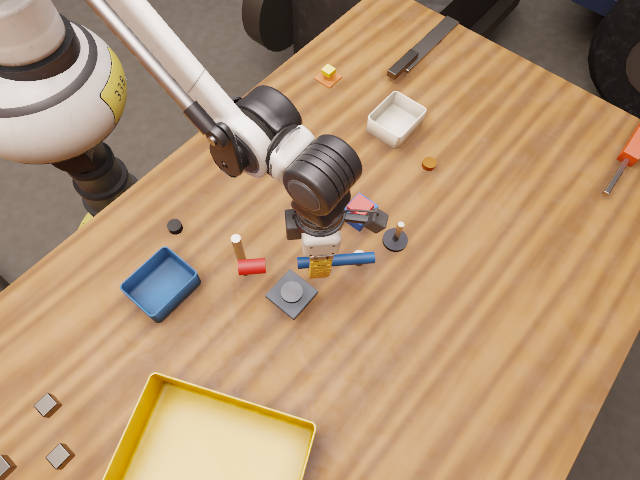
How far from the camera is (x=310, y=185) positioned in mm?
498

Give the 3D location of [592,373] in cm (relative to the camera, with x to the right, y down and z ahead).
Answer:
(48.0, 23.5, 80.7)

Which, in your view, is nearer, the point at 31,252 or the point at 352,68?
the point at 352,68

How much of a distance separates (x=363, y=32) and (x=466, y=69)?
0.281 metres

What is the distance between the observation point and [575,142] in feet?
3.431

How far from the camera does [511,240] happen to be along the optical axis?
3.031ft

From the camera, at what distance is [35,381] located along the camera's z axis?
77.1 centimetres

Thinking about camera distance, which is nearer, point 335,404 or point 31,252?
point 335,404

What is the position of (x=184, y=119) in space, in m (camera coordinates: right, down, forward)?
(-0.634, -0.564, 2.145)

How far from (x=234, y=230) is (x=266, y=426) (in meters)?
0.373

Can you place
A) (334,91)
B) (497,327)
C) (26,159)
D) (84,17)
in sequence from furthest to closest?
(84,17) > (334,91) > (26,159) > (497,327)

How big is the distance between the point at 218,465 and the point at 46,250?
146.9 cm

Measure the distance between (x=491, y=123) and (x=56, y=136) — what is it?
92.6cm

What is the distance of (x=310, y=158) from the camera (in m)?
0.508

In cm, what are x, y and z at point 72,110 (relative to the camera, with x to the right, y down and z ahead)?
(-47.4, -24.8, 87.8)

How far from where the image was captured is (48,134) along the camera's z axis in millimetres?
874

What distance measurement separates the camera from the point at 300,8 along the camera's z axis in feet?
6.455

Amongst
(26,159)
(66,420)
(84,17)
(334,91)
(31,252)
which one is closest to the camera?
(66,420)

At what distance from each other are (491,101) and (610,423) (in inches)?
48.72

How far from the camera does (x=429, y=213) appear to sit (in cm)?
94.7

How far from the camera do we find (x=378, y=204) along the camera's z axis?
953 mm

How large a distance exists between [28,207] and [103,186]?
3.114 feet

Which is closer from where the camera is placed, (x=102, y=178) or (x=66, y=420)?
(x=66, y=420)
